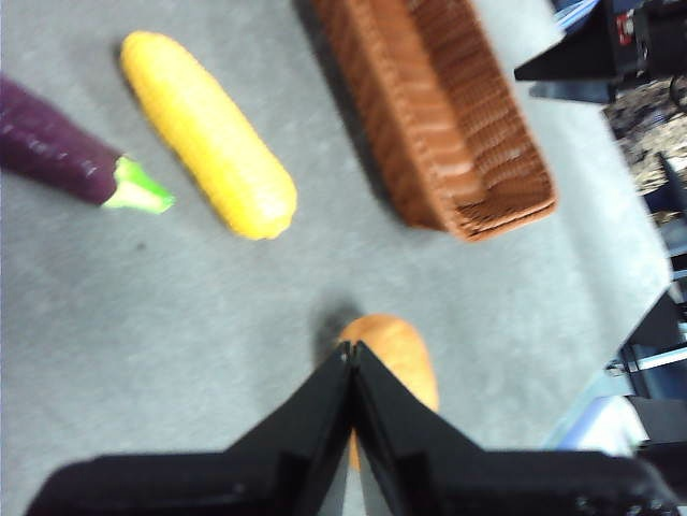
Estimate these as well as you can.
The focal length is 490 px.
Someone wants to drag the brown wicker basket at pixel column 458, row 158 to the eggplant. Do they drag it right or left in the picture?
left

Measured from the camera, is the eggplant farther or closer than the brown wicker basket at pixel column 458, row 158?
closer

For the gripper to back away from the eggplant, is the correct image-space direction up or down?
down

